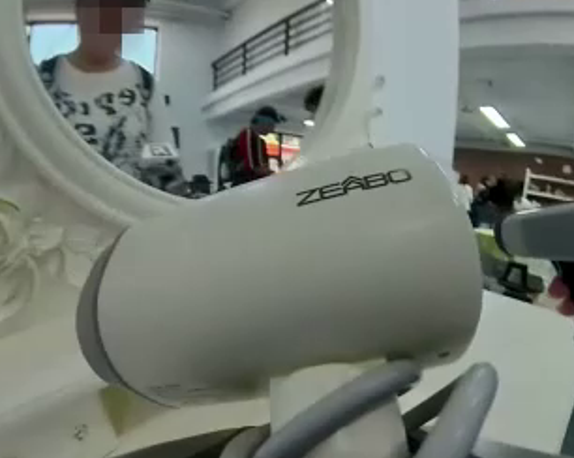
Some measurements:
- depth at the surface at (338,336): 8.4 centimetres.
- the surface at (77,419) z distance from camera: 16.8 centimetres.
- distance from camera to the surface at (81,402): 17.2 centimetres.
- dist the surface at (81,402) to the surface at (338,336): 21.9 centimetres.
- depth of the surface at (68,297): 25.3 centimetres.
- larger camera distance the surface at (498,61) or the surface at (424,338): The surface at (498,61).
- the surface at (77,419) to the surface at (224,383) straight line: 18.0 centimetres.
